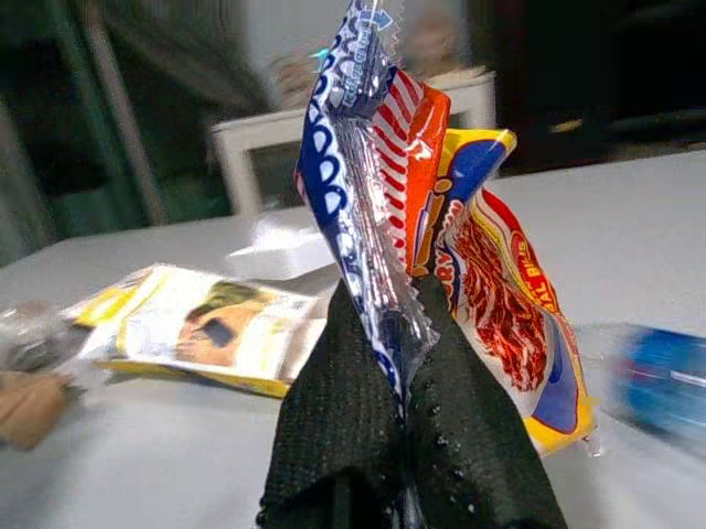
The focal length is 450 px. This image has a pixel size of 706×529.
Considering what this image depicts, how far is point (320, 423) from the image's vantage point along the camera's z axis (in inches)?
2.38

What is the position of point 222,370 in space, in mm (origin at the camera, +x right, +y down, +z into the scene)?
(-87, 74, 294)

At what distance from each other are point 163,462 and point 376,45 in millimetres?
266

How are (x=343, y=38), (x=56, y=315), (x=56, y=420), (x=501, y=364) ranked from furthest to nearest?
(x=56, y=315), (x=56, y=420), (x=501, y=364), (x=343, y=38)

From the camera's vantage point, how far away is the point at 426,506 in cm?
5.8

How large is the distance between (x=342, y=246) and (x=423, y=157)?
0.137ft

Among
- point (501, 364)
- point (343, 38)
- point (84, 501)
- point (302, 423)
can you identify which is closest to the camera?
point (302, 423)

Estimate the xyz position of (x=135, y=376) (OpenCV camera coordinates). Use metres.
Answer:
(-0.175, 0.094, 0.355)

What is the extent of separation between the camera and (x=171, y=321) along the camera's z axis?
331 millimetres

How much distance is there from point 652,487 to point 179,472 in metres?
0.242

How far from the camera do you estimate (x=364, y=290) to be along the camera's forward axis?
7.2 cm

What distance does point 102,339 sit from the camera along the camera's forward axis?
0.334m

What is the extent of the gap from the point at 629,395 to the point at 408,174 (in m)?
0.212

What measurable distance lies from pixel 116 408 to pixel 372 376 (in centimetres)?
32.5

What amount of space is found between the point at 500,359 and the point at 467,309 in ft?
0.059

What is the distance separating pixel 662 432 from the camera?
22.2 cm

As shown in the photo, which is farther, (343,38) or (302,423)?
(343,38)

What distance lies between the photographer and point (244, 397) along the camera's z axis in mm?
309

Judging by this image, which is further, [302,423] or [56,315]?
[56,315]

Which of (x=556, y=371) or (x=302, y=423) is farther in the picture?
(x=556, y=371)

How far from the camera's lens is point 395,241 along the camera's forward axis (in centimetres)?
9.0

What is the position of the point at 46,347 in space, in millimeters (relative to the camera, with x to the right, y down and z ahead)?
(-265, 77, 383)

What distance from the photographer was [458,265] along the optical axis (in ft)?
0.429
